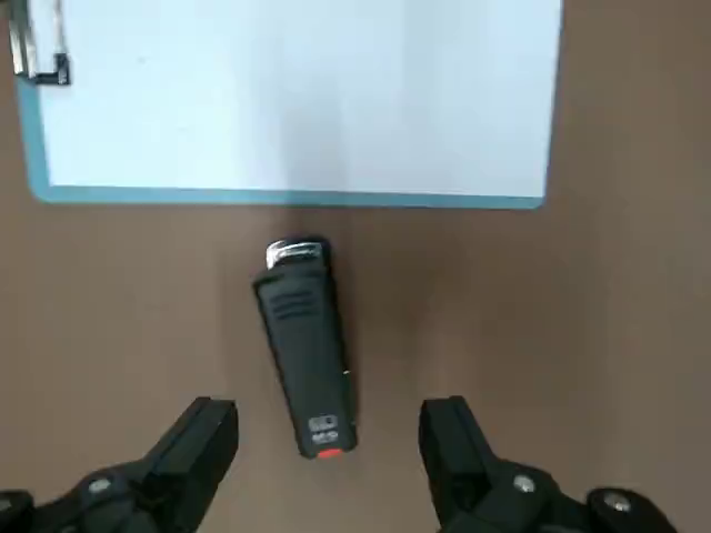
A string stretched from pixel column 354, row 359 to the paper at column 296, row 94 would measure 16.9cm.
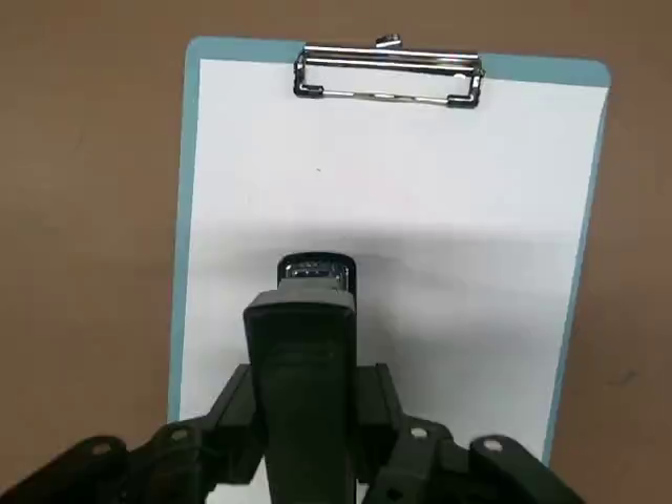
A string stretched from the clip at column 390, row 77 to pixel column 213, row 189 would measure 11.3cm.
